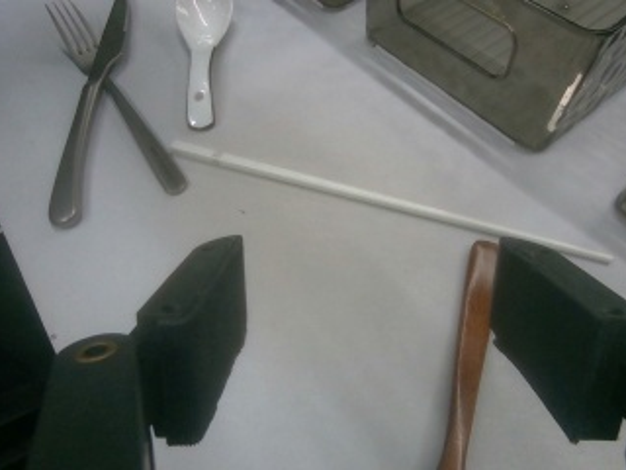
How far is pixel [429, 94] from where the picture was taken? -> approximately 269 millimetres
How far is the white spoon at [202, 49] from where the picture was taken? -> approximately 295 millimetres
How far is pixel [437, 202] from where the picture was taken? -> approximately 228 millimetres
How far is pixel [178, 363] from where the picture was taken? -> approximately 68 millimetres
